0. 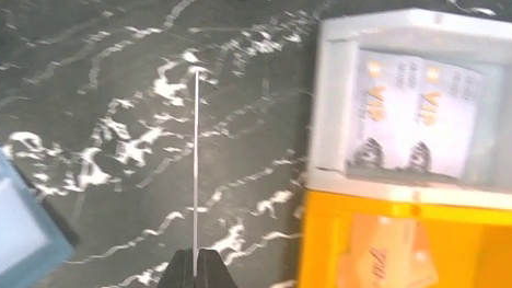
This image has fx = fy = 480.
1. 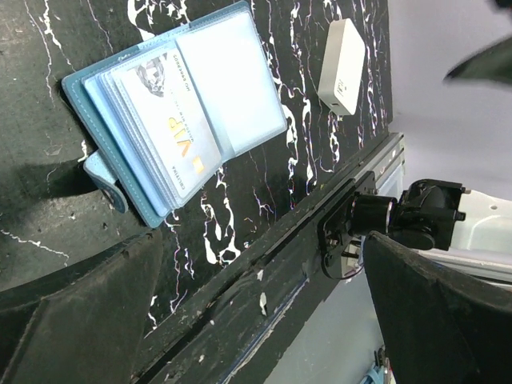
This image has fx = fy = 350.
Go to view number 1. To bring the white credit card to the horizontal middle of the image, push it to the right.
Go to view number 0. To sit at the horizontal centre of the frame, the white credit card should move left.
